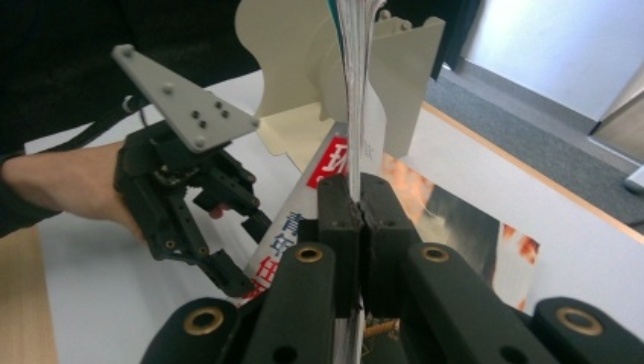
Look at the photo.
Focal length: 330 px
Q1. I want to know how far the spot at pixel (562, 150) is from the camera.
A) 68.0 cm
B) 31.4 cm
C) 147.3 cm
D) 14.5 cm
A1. C)

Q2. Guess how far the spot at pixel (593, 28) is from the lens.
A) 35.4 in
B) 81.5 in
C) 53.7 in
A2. C)

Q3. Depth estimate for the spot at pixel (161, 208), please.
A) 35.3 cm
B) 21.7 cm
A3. B)

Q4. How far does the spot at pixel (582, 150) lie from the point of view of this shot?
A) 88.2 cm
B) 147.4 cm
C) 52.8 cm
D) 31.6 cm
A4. B)

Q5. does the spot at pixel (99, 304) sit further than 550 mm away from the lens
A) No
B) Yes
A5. A)

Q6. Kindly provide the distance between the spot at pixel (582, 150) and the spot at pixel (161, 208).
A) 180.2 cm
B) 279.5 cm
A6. A)

